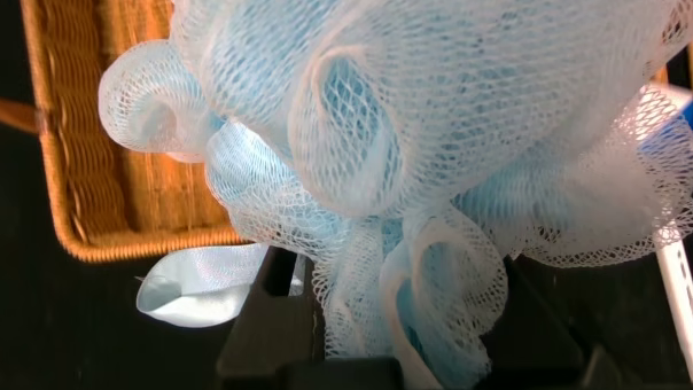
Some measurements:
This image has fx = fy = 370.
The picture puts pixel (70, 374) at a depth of 12 inches.
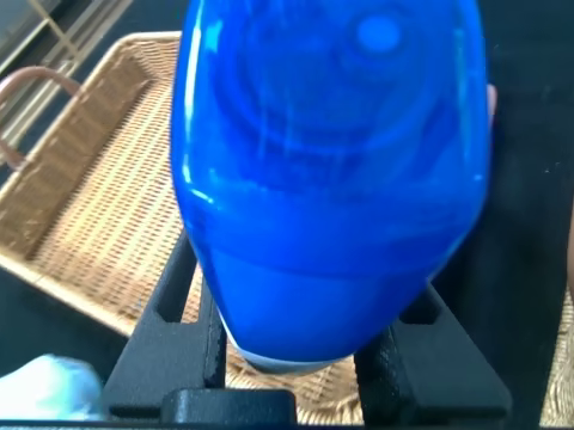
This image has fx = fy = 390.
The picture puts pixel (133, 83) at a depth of 19 inches.
